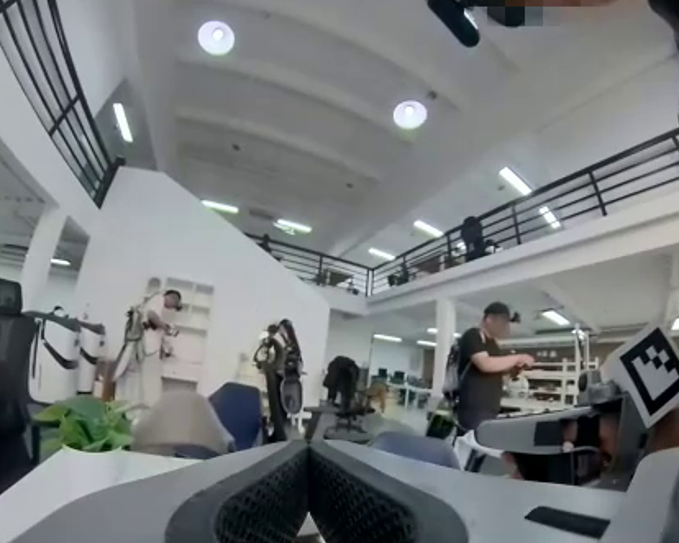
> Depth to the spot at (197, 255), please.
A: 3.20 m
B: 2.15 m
A
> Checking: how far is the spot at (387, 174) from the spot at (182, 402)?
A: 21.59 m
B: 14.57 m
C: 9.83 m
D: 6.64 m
D
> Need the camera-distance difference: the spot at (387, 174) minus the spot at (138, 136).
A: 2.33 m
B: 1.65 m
A
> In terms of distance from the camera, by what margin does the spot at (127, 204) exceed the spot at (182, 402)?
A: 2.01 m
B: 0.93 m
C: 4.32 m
A
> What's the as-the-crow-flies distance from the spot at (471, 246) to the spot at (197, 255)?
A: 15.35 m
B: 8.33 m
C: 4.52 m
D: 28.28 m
C
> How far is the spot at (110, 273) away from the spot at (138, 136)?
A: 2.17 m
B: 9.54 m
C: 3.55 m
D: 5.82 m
C
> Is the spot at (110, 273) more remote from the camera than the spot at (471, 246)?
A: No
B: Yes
A
